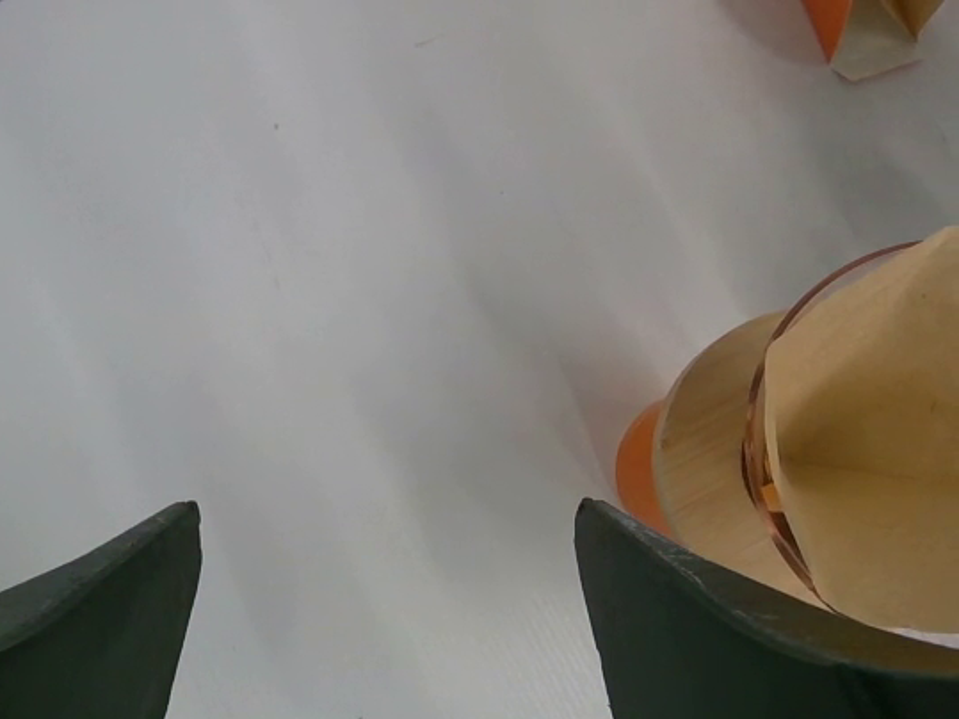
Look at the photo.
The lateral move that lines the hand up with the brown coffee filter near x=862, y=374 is 15.7 cm to the right.
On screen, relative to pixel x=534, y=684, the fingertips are higher.
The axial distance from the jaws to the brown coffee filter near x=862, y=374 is 7.8 cm.
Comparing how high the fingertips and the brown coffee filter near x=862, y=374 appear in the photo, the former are lower.
